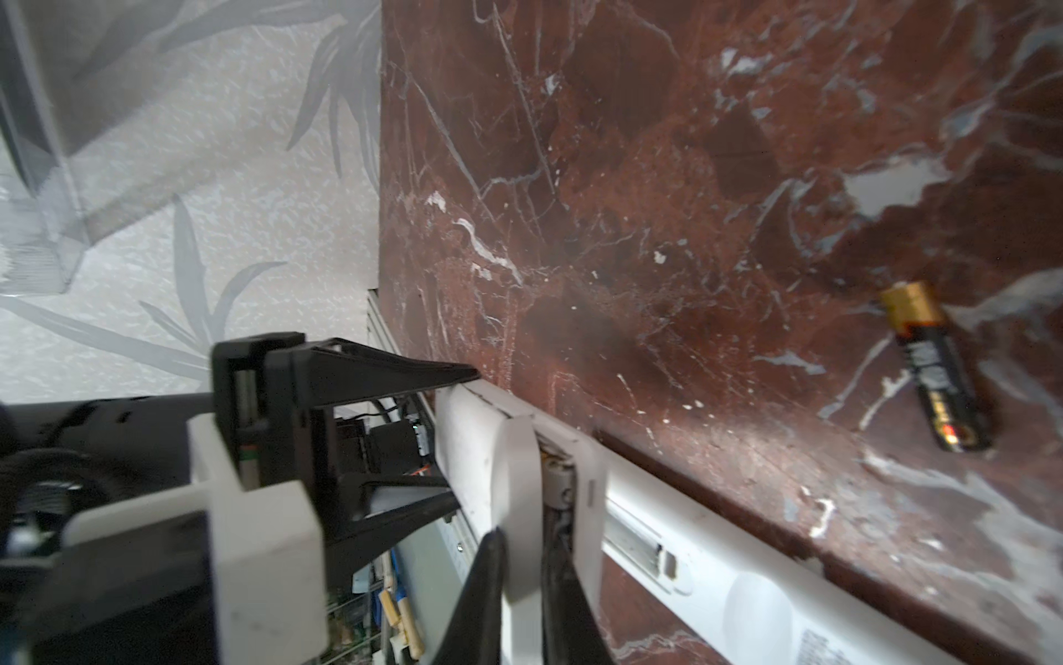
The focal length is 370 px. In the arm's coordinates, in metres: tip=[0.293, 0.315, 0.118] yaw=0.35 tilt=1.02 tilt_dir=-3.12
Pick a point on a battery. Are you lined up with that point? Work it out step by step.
Battery: pixel (917, 317)
Spot straight below the gripper: (737, 437)
Error right in the image ≈ 0.046 m
Error up in the image ≈ 0.053 m
Image right, in the arm's axes = (cos(yaw), sin(yaw)) = (cos(0.35), sin(0.35)) = (0.939, 0.343)
Image up, in the arm's axes = (-sin(yaw), cos(yaw)) = (-0.343, 0.939)
Move = error right × image right + error up × image up = 0.046 × (0.939, 0.343) + 0.053 × (-0.343, 0.939) = (0.025, 0.066) m
Goal = tip + move = (0.293, 0.315) + (0.025, 0.066) = (0.318, 0.381) m
Distance to move = √(0.025² + 0.066²) = 0.071 m
Lined up (within 0.02 m)? 0.071 ≥ 0.02, so no
